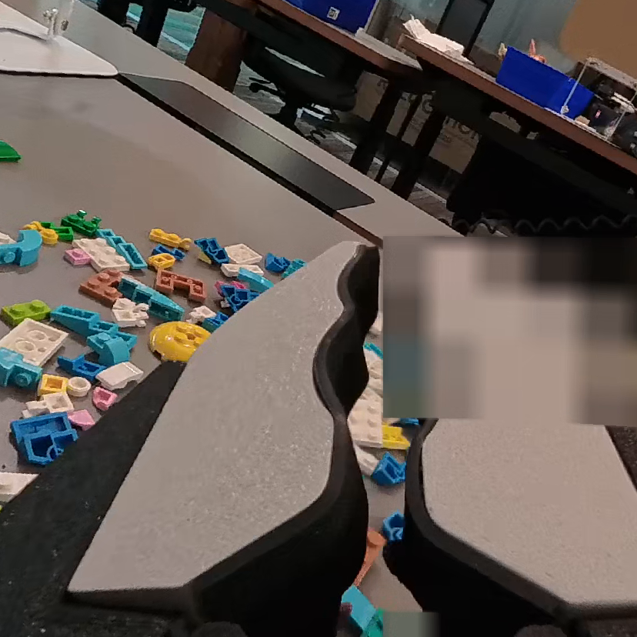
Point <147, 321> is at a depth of 286 mm.
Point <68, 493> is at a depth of 77 mm.
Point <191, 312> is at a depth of 295 mm.
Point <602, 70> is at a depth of 1493 mm.
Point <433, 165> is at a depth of 4085 mm.
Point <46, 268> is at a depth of 289 mm.
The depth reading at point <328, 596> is 76 mm.
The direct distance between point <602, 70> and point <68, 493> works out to 1736 mm.
